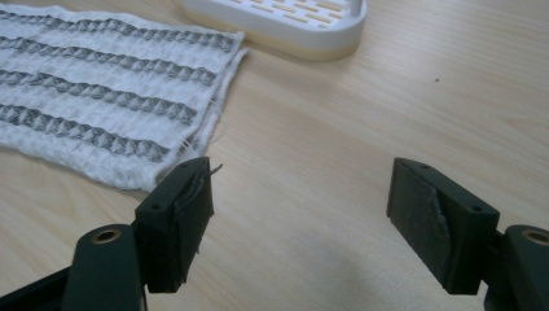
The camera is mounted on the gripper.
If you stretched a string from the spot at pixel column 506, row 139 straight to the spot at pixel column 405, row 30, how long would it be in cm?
11.2
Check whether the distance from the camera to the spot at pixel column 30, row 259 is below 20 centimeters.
yes
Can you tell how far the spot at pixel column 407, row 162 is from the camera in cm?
9.1
